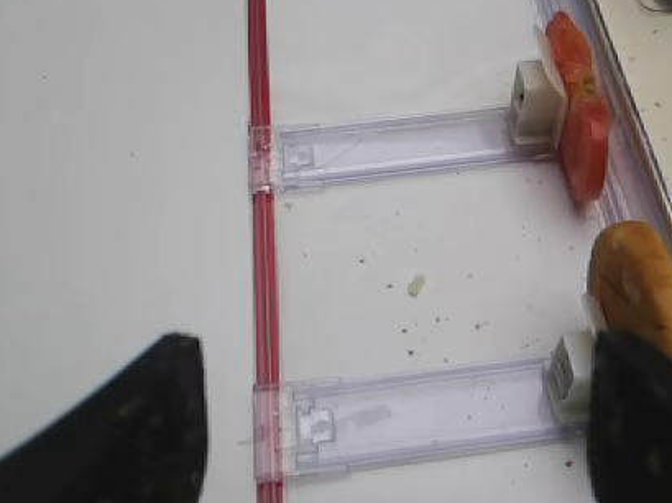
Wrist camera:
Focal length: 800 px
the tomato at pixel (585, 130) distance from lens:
13.8 in
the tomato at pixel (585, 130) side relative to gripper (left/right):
right
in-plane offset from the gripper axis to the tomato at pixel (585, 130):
right: 3.4 in, then down: 1.1 in
